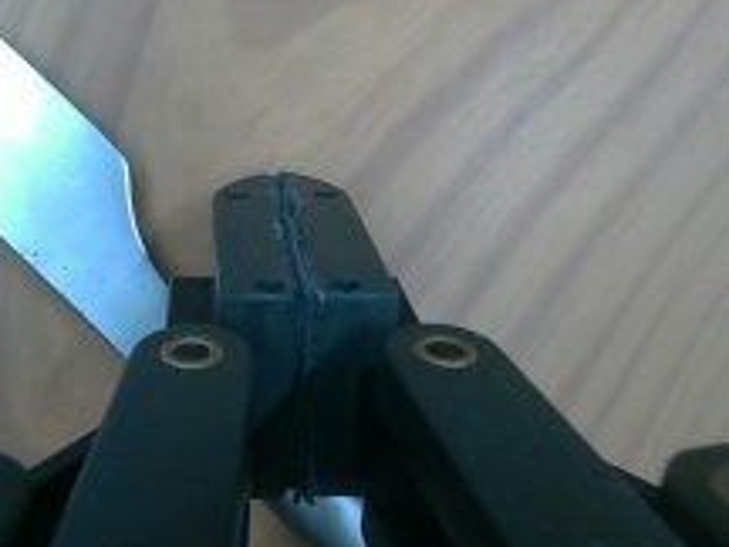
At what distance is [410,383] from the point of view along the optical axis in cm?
7.2

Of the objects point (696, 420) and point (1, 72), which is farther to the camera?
point (696, 420)

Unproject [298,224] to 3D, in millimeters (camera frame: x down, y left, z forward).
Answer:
(-6, 8, 92)

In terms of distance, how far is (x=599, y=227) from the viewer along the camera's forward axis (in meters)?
0.12

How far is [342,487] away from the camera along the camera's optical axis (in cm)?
8.5

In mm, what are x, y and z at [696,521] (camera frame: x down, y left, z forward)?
(19, -25, 63)

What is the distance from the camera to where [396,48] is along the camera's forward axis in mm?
113

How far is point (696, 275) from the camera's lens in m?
0.12

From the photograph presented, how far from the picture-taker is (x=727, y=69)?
12.3cm

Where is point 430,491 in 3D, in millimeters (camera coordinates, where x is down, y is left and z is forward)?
(19, -5, 66)

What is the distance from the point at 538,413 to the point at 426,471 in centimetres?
1.1

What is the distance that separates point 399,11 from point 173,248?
5.0 centimetres

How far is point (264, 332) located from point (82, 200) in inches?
1.71

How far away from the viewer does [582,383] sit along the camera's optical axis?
0.396 feet

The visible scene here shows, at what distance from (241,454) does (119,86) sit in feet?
0.22

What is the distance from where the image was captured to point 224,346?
74mm

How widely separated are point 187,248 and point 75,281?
0.057 feet

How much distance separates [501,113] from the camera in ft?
0.38
